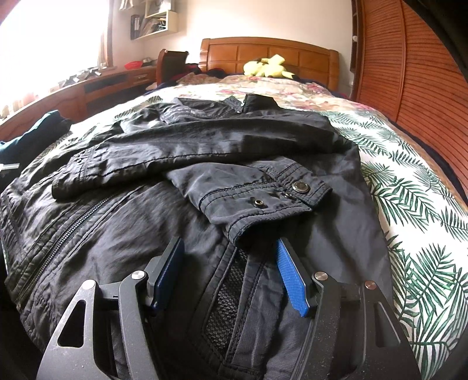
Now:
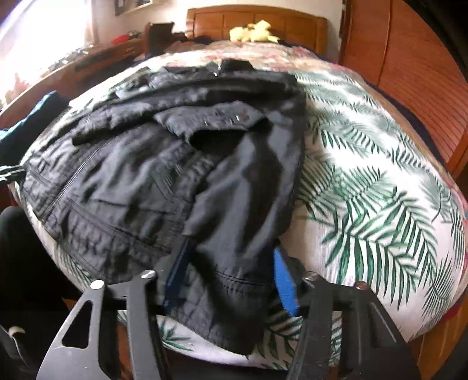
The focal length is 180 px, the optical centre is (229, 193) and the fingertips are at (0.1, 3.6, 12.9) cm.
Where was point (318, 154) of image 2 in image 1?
[389, 240]
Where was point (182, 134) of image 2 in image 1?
[222, 224]
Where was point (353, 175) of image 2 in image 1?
[420, 262]
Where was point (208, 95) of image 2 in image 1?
[244, 145]
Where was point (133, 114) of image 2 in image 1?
[137, 164]
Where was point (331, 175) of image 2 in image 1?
[404, 270]
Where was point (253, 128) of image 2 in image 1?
[318, 208]
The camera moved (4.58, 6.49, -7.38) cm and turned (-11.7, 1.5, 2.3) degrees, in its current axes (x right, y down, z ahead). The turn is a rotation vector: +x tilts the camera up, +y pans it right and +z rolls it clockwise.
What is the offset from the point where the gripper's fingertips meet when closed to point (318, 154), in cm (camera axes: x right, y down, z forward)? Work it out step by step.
Same point in image 1: (389, 240)
Lens distortion: too large to triangulate
Depth: about 21.5 cm
Right of the camera: about 12.0 cm
Down from the camera: about -5.2 cm
Offset = (right, down, depth) - fingertips = (12.0, -5.2, 21.5) - (0.1, 3.6, 12.9) = (11.9, -8.8, 8.6) cm
Is that point where the fingertips would close? no
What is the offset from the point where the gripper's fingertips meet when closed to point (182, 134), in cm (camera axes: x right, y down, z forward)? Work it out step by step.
Same point in image 1: (222, 224)
Lens distortion: too large to triangulate
Depth: about 20.1 cm
Right of the camera: about -5.5 cm
Down from the camera: about -7.1 cm
Offset = (right, down, depth) - fingertips = (-5.5, -7.1, 20.1) - (0.1, 3.6, 12.9) = (-5.6, -10.7, 7.2) cm
Is that point where the fingertips would close? no
